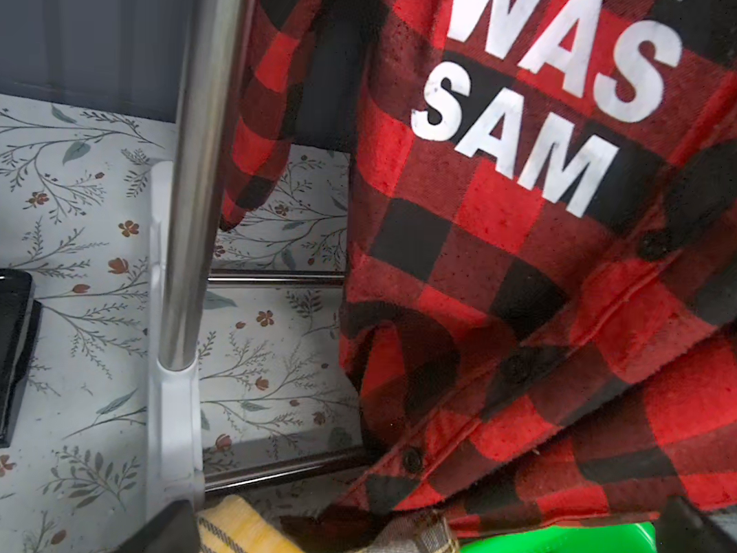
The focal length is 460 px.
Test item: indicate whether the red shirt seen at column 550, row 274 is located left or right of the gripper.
Right

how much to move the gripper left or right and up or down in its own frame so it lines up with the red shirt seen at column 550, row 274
Right by 69 mm / down by 33 mm

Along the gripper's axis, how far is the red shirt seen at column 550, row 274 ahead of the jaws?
158 mm

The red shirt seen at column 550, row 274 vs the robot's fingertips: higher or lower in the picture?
Higher

